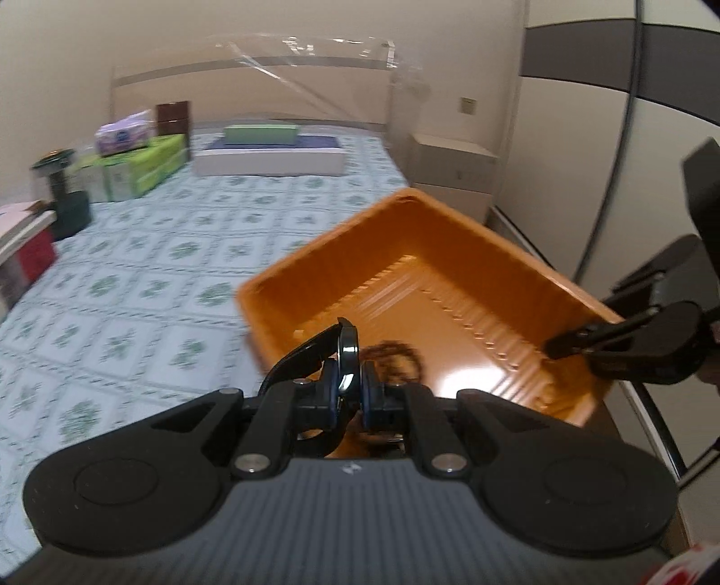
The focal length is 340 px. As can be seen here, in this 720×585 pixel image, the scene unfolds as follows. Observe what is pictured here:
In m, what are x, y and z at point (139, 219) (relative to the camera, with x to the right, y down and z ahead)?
(-0.372, -0.116, 0.496)

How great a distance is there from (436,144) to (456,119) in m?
0.364

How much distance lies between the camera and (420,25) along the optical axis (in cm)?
128.1

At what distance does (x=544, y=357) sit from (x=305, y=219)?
1.312 feet

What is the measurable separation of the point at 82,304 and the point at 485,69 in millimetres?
1914

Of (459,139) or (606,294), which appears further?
(459,139)

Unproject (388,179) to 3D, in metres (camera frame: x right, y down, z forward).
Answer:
(0.080, -0.230, 0.697)

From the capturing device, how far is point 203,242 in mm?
454

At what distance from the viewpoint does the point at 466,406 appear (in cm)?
8.2

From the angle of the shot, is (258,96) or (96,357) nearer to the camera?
(96,357)

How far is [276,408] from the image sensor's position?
0.083 m

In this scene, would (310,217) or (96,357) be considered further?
(310,217)

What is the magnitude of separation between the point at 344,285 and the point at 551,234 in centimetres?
128.4

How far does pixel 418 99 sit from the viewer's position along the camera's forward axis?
1.505 m

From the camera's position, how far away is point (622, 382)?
0.735 m

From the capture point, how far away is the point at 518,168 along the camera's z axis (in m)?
1.505

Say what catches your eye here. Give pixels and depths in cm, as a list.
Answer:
- tray (450,279): 31.2 cm

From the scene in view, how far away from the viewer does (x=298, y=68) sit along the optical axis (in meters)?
1.360
